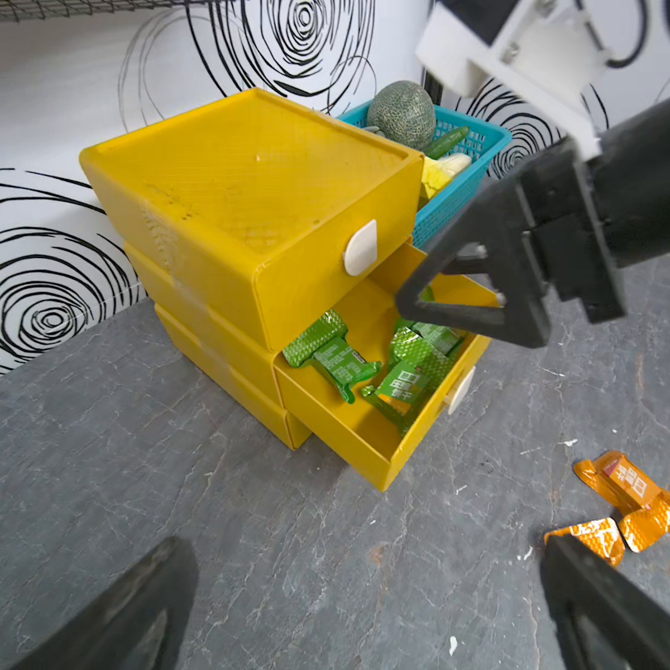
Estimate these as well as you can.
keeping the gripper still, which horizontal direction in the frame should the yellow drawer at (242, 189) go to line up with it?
Right
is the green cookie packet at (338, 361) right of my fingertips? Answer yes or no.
No
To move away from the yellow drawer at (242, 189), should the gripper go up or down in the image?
Down
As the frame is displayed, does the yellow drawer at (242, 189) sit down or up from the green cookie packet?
Up
